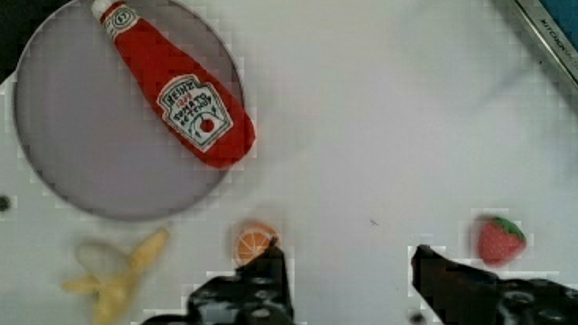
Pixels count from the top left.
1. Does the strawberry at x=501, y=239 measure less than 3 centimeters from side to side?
no
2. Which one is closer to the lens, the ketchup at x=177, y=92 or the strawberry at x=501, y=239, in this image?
The ketchup is in front.
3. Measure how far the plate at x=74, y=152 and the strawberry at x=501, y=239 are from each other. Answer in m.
Somewhere around 0.480 meters.
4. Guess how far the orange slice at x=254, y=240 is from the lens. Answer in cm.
Estimated at 54.6 centimeters.
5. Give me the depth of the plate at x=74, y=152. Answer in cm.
Roughly 53.3 centimeters.
